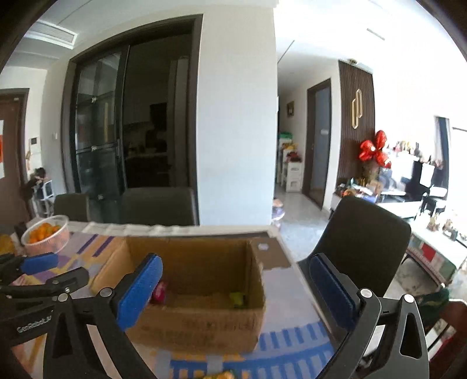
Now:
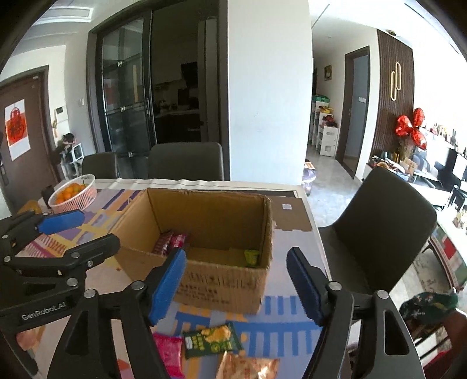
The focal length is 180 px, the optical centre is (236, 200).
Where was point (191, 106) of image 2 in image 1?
[158, 149]
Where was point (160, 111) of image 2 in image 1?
[128, 153]
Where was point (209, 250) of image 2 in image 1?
[193, 296]
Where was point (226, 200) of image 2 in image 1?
[209, 246]
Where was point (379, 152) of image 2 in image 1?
[344, 180]
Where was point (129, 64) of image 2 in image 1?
[102, 102]
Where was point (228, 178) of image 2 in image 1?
[198, 222]
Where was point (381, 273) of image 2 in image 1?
hidden
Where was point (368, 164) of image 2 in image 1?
[334, 193]
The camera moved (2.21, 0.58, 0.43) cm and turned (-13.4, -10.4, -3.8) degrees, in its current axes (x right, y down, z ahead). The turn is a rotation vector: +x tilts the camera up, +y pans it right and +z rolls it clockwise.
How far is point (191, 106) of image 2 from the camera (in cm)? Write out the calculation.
Same point in image 1: (158, 149)
Lens distortion: too large to triangulate
Depth ≈ 314.6 cm
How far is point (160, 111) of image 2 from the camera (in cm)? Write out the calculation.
Same point in image 1: (128, 153)
Lens distortion: too large to triangulate
Depth ≈ 322.0 cm
